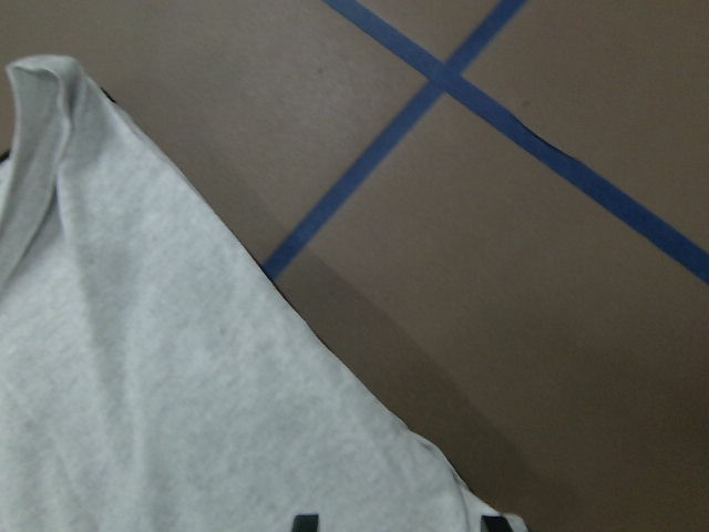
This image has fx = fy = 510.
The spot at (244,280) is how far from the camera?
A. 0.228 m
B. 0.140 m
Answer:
A. 0.228 m
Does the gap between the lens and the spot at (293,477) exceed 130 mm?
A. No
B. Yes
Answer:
B. Yes
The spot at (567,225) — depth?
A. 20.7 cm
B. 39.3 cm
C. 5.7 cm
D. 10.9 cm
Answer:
A. 20.7 cm
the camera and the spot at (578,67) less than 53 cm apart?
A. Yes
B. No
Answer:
A. Yes
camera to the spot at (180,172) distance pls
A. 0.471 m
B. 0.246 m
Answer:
B. 0.246 m
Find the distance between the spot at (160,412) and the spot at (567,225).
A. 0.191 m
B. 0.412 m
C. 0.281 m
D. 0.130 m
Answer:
A. 0.191 m
